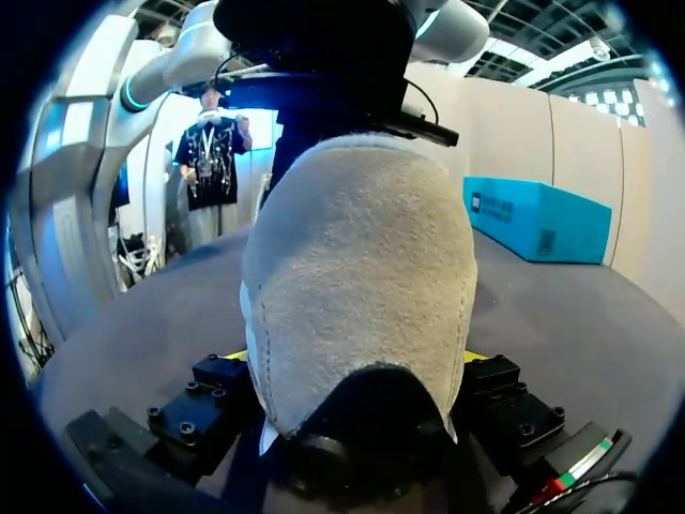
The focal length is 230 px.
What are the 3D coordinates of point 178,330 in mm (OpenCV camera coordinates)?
(-166, 62, 153)

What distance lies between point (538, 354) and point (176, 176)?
2.983 metres

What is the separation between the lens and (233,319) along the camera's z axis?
0.179 m

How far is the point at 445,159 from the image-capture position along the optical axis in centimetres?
150.7

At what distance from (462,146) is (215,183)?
5.990ft

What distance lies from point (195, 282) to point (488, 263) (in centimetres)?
42.3

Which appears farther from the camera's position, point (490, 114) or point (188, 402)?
point (490, 114)

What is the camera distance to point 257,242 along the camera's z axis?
62 millimetres

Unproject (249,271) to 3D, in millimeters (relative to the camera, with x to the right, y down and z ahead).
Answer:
(-33, 2, 63)

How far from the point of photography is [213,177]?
1.149m

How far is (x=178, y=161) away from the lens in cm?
100.6

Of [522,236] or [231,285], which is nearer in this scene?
[231,285]

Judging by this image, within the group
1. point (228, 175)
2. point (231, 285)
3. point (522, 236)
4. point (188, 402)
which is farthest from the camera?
point (228, 175)

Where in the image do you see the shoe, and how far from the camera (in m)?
(360, 278), 0.054 m

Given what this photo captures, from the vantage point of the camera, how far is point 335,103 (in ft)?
0.288

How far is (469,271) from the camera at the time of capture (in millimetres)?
63

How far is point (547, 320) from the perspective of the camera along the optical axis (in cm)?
16.4

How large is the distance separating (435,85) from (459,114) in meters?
0.306
